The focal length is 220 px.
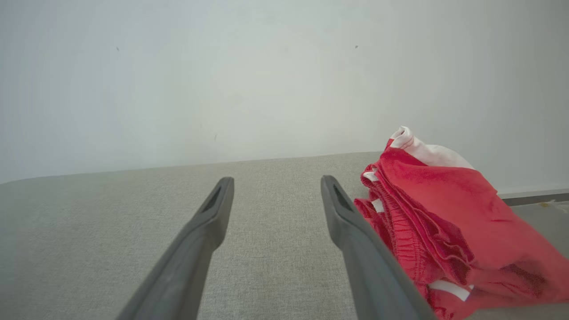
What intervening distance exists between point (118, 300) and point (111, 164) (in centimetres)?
59.9

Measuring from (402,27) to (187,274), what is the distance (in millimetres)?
659

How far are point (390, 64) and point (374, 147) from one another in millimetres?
224

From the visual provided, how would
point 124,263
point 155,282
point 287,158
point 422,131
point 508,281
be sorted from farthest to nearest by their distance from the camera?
point 422,131 → point 287,158 → point 124,263 → point 508,281 → point 155,282

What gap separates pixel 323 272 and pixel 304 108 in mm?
467

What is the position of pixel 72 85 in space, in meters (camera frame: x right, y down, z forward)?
(-0.556, -0.242, 0.544)

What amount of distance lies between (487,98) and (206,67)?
0.766 m

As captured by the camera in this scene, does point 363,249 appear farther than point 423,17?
No

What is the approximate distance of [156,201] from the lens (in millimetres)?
342

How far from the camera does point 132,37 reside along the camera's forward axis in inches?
19.69

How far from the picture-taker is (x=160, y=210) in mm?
322

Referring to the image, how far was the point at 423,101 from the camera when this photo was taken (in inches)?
23.06

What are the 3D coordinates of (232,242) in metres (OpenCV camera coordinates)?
(-0.062, 0.078, 0.259)

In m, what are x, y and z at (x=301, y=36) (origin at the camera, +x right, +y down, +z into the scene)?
(0.041, -0.335, 0.509)

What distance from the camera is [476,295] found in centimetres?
17.3

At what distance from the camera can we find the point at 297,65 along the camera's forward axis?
21.24 inches

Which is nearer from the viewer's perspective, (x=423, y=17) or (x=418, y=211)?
(x=418, y=211)

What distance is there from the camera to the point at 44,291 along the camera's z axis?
0.712 ft

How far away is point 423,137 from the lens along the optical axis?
24.93 inches

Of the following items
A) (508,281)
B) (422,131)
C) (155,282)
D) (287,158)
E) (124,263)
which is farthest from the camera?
(422,131)

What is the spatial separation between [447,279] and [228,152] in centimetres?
58.5

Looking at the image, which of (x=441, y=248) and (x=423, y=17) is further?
(x=423, y=17)

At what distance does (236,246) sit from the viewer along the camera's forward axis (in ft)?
0.832
